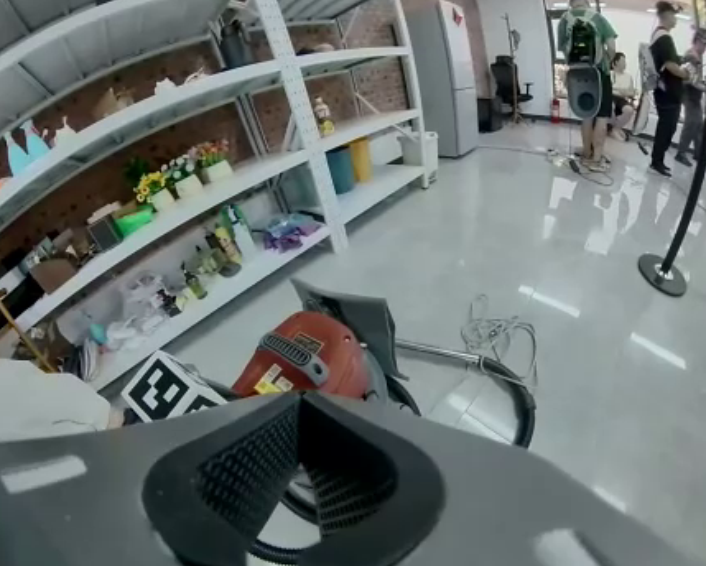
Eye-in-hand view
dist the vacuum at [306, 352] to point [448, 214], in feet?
4.7 feet.
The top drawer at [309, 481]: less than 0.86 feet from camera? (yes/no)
No top drawer in this image.
